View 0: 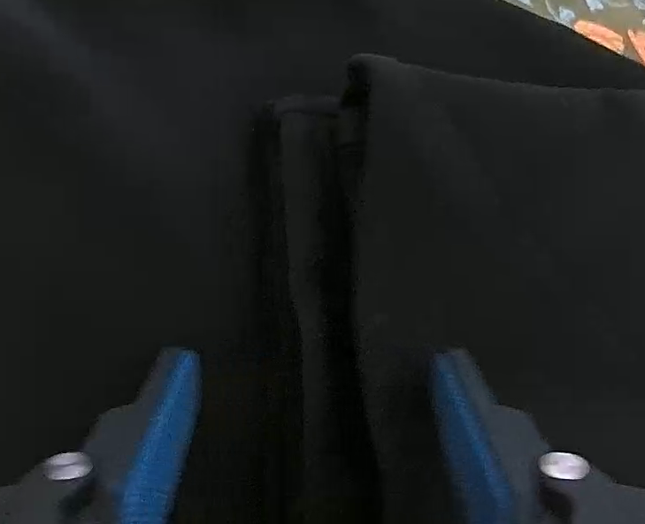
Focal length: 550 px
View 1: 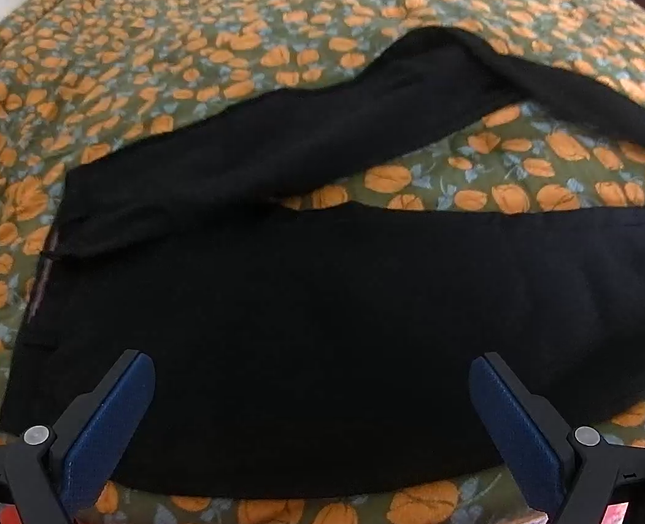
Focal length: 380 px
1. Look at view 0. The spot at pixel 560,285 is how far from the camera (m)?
0.122
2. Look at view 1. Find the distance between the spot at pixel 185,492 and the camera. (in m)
0.217
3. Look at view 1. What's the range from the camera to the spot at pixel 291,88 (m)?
0.441
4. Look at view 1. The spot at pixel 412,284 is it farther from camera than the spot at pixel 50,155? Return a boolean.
false
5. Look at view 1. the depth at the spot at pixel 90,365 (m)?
0.264
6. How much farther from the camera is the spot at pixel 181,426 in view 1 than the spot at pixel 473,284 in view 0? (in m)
0.117
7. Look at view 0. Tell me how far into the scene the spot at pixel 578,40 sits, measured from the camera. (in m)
0.188
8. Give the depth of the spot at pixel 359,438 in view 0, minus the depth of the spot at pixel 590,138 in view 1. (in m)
-0.214
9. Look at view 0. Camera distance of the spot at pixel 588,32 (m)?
0.215
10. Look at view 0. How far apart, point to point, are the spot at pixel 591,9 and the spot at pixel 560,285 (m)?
0.182
